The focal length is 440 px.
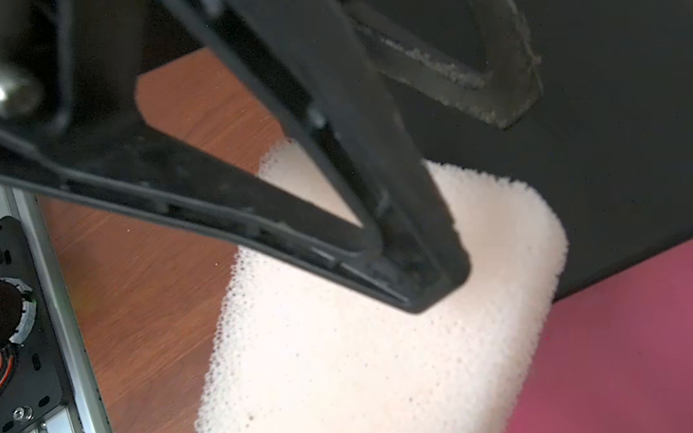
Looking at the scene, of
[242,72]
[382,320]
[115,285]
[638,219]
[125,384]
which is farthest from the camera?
[115,285]

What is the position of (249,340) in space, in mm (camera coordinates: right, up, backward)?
(-22, -26, -97)

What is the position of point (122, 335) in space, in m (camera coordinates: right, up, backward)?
(-0.189, -0.097, -0.381)

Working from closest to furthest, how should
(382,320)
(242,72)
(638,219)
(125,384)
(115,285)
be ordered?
(242,72) < (382,320) < (638,219) < (125,384) < (115,285)

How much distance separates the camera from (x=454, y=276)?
0.07 metres

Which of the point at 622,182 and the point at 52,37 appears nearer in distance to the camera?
the point at 52,37

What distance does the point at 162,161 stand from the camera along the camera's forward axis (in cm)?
7.6

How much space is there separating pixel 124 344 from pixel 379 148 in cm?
38.3

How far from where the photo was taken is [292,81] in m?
0.06

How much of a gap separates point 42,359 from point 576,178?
0.43 metres

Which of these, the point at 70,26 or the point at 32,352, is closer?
the point at 70,26

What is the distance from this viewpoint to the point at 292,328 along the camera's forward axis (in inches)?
3.71

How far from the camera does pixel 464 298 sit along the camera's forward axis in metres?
0.09

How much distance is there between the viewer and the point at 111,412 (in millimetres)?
356

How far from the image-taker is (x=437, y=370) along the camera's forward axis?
0.274 ft

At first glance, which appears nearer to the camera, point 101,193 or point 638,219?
point 101,193

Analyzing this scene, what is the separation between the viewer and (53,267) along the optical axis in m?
0.42

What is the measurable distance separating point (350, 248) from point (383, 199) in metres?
0.01

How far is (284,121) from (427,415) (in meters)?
0.06

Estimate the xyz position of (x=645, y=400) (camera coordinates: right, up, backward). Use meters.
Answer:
(0.135, -0.077, -0.178)

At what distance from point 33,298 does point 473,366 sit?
447 mm

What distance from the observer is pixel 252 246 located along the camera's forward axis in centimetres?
8.5

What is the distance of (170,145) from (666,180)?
0.523ft
